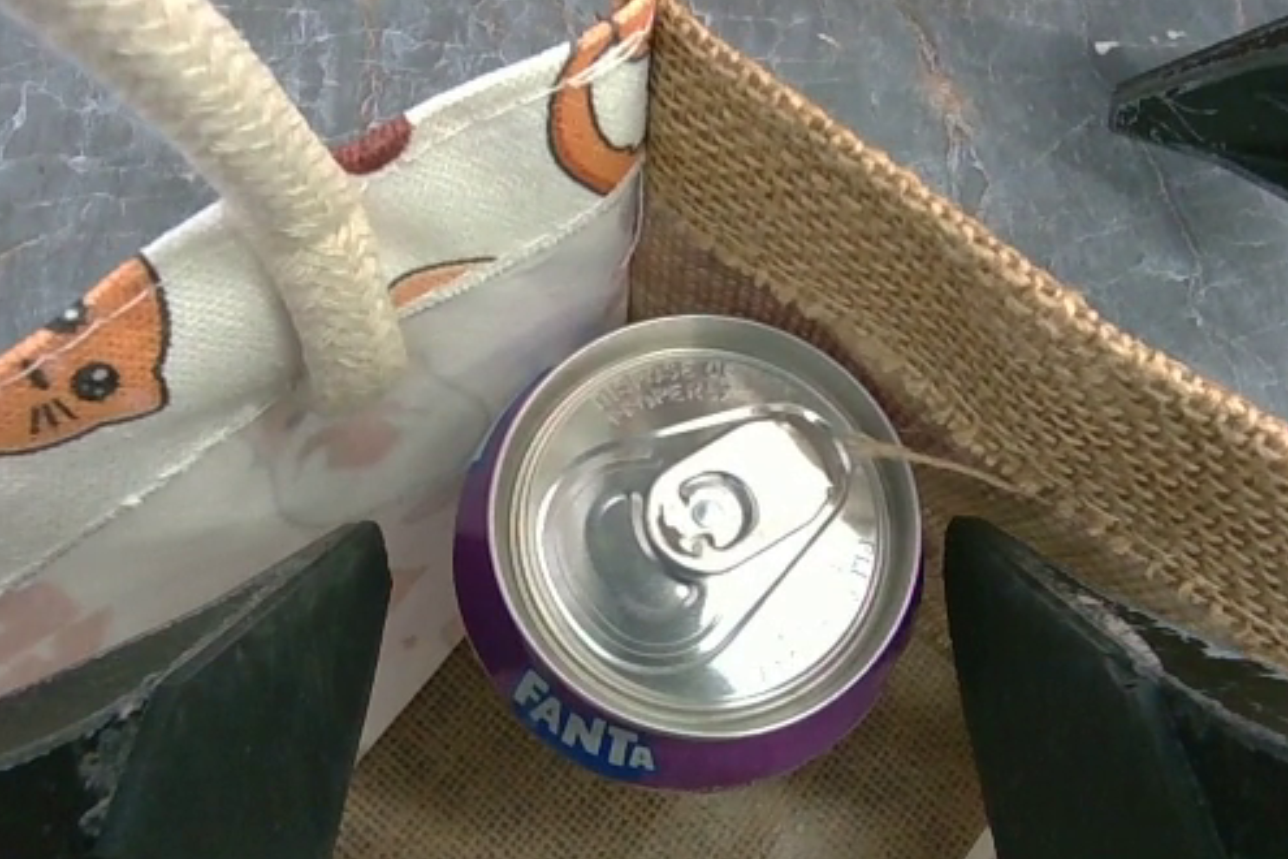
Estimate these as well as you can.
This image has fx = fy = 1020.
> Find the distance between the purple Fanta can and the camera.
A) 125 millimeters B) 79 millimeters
A) 125 millimeters
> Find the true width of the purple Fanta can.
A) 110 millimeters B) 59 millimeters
B) 59 millimeters
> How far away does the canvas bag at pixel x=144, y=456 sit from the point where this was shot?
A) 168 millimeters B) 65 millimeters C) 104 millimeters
C) 104 millimeters
